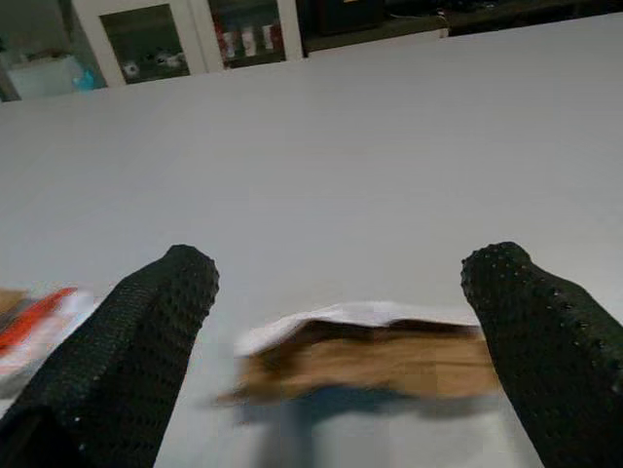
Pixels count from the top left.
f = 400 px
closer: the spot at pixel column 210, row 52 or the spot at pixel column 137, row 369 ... The spot at pixel column 137, row 369
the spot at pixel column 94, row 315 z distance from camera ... 7cm
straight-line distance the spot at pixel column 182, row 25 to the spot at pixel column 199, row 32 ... 5cm
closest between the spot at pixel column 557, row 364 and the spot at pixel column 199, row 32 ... The spot at pixel column 557, row 364
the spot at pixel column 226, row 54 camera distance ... 131cm
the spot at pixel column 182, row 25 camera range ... 122cm
